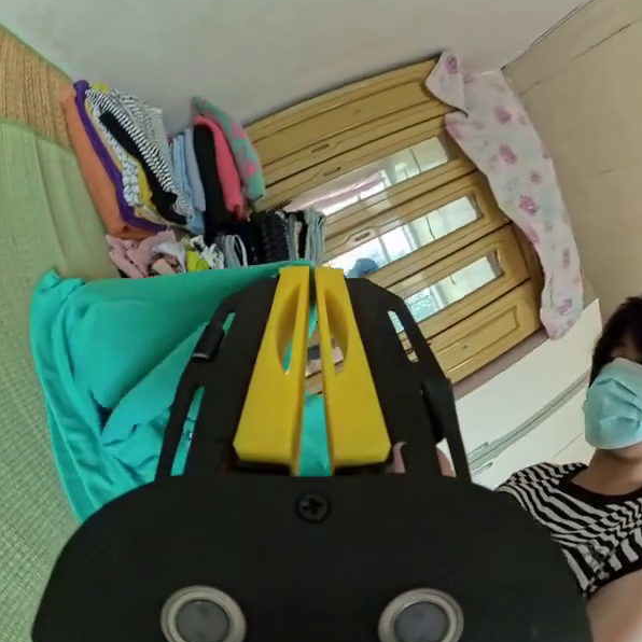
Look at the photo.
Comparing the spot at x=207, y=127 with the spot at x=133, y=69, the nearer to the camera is the spot at x=133, y=69.
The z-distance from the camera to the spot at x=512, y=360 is 2.12 meters.
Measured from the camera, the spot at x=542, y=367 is 2.14 meters away.
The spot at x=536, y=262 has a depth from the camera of 1.95 meters.
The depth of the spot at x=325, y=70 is 1.43 meters.
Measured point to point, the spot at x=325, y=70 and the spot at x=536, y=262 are 2.03 meters apart.
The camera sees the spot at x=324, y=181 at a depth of 1.80 meters.
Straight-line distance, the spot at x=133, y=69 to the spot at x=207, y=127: 0.48 meters.
